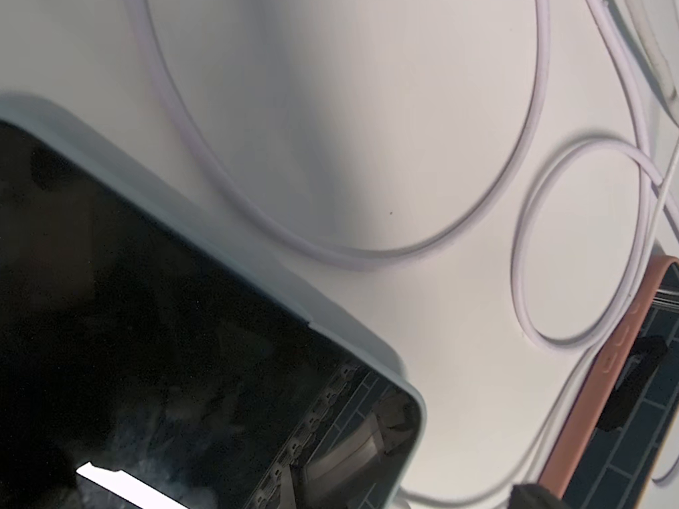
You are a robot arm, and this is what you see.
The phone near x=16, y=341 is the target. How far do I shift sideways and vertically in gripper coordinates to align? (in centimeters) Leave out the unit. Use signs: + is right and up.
[-5.8, 2.7]
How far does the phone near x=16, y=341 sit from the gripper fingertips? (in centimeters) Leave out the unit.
6.4
